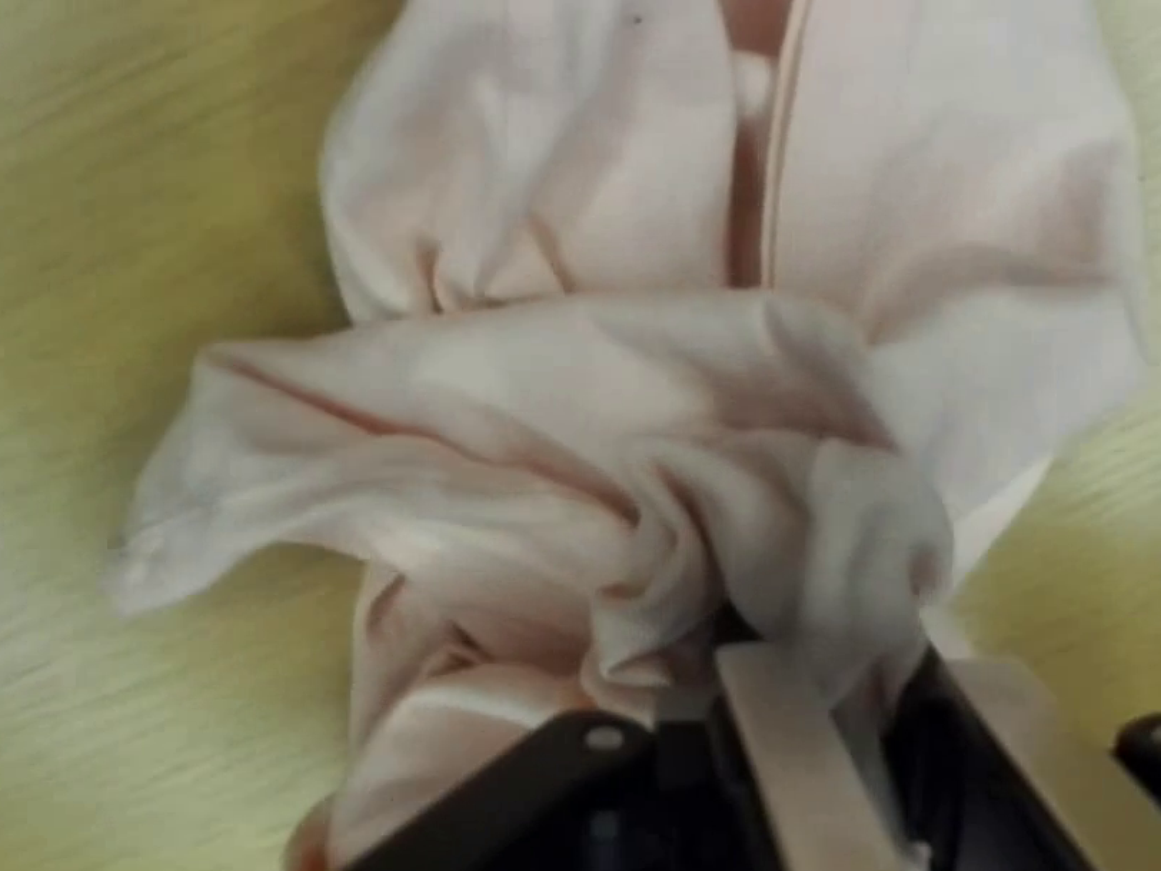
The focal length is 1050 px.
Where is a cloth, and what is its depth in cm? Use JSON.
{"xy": [732, 226], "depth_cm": 17.1}
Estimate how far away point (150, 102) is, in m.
0.174
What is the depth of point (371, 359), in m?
0.163
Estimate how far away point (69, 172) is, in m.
0.177
